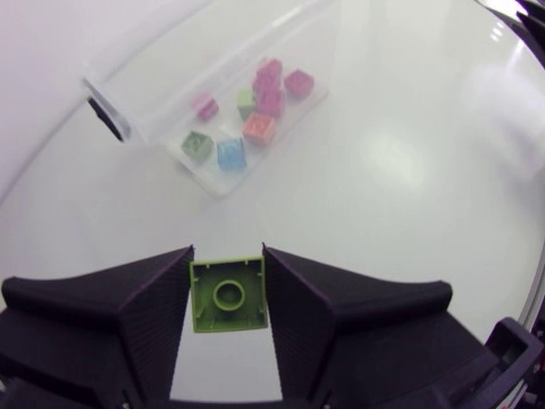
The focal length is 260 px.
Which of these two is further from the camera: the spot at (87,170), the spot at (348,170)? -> the spot at (87,170)
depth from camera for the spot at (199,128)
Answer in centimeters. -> 19.7 centimetres
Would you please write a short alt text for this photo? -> Gripper near a clear container of colourful bricks
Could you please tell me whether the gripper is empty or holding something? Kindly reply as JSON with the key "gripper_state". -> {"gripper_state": "holding something"}
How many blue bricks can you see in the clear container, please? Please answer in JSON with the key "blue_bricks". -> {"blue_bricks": 1}
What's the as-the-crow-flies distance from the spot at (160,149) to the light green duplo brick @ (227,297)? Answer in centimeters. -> 31.1 centimetres
